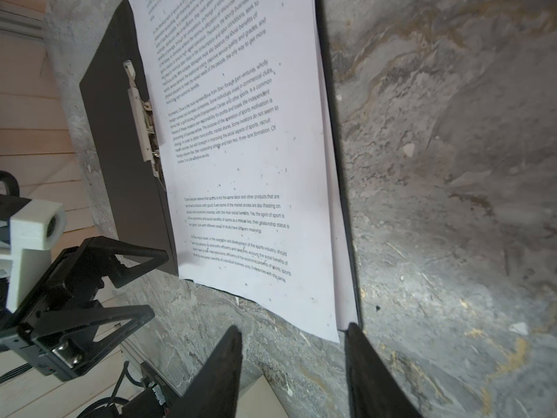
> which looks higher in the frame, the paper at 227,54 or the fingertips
The paper at 227,54
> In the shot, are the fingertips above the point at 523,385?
Yes
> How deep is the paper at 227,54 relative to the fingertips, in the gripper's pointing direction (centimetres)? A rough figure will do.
14
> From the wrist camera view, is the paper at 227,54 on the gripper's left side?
Yes
